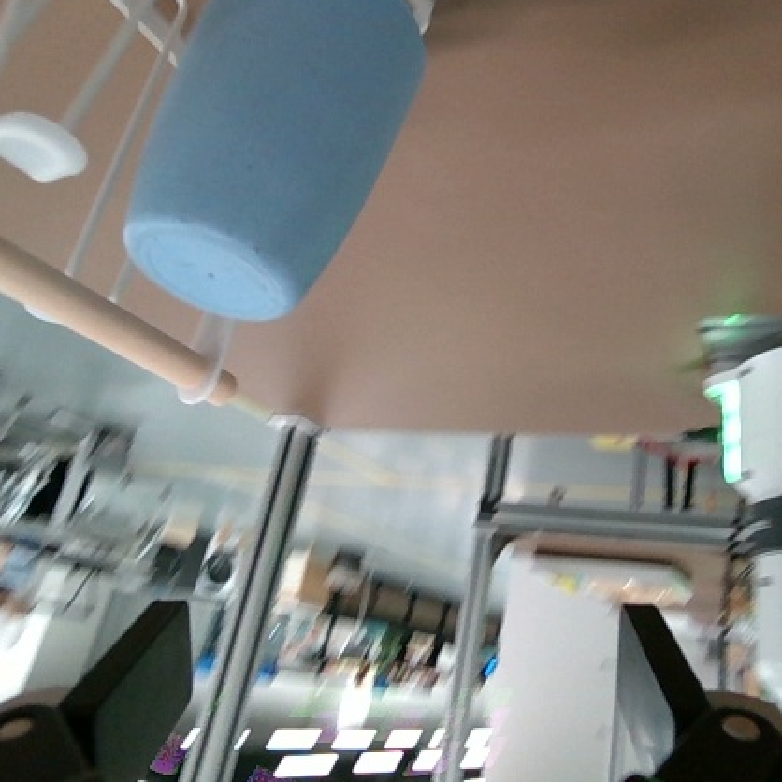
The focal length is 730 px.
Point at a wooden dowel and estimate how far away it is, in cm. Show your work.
Location: (19, 266)
Opposite edges: (26, 307), (49, 267)
Span in the image = sqrt((49 - 26)**2 + (307 - 267)**2) = 46 px
Actual span ~ 1.3 cm
Distance = focal length * actual span / span in the image = 730 * 1.3 / 46 = 20.6 cm
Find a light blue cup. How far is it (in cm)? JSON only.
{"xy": [277, 128], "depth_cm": 19.9}
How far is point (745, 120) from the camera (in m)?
0.328
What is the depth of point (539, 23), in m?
0.298
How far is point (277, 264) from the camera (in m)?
0.200
